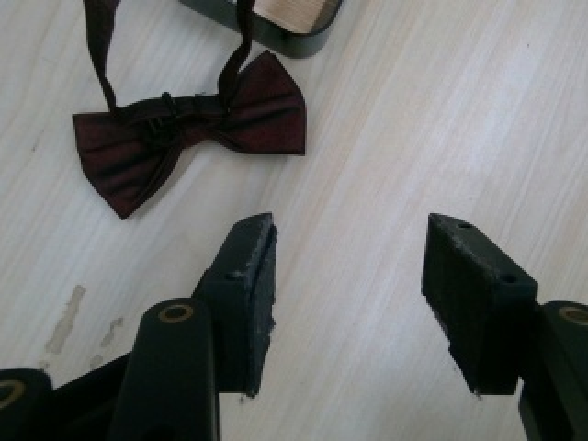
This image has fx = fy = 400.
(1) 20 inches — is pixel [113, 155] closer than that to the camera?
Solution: yes
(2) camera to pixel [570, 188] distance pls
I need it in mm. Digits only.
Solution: 236
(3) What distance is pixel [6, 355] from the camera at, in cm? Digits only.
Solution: 22.0
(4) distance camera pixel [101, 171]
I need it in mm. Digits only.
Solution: 212
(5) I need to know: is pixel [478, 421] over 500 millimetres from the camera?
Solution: no
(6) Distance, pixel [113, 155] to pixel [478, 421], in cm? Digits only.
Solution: 25.7
